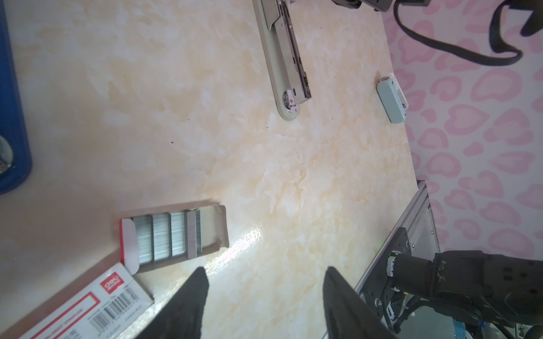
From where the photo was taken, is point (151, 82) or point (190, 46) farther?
point (190, 46)

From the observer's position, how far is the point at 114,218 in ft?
0.465

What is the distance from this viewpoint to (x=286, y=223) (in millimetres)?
239

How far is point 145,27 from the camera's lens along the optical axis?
163 mm

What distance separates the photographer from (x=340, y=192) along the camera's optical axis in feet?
1.022

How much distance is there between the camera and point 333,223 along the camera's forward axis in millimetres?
294

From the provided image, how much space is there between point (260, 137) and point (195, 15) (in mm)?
131

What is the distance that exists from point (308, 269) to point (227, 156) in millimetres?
179

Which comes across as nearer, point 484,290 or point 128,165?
point 128,165

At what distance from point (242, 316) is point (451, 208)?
0.659 metres

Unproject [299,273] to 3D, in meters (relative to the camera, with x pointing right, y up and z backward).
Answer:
(0.044, -0.126, -0.245)

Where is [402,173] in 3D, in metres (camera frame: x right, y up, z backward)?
(0.345, -0.011, -0.474)

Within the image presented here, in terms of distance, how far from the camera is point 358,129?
14.18 inches

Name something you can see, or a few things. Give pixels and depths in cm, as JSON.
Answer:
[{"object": "staples", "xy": [161, 237], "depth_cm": 15.3}, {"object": "white box sleeve", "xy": [97, 305], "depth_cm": 12.5}]

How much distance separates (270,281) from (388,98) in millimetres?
425

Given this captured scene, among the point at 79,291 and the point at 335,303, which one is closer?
the point at 335,303

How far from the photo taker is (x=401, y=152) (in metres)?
0.477

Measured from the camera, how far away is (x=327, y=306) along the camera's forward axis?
0.288 ft
